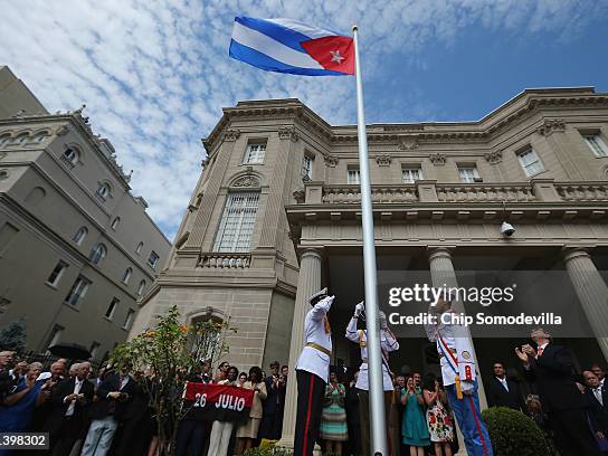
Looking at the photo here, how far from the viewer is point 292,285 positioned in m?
13.1

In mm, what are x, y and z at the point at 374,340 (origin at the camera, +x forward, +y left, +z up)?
(3481, -805, -1271)

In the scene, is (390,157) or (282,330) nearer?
(282,330)

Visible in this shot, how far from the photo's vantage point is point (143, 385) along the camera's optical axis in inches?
243

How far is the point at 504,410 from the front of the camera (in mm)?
5549

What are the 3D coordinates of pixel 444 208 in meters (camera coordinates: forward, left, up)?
(9.12, -4.20, 0.58)

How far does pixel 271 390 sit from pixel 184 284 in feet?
23.4

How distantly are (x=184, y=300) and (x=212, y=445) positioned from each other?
7125 millimetres

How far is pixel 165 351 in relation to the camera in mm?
5426

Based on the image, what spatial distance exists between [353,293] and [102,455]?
30.1 feet

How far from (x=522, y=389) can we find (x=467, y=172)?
43.8ft

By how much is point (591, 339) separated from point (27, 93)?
45167 millimetres

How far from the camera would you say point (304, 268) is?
352 inches

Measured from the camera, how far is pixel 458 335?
508 centimetres

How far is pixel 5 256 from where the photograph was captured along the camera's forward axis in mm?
20572

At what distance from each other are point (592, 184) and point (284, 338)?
38.4 feet

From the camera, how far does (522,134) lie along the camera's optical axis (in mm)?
16901

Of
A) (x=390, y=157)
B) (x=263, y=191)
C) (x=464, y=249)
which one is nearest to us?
(x=464, y=249)

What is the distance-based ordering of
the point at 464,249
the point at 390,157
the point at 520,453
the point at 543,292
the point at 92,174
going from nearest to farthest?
the point at 520,453 → the point at 464,249 → the point at 543,292 → the point at 390,157 → the point at 92,174

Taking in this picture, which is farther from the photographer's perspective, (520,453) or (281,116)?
(281,116)

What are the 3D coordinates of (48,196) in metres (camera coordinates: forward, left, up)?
(24.11, 19.30, 2.41)

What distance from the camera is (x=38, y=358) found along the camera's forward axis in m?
14.7

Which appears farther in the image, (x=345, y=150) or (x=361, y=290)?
(x=345, y=150)
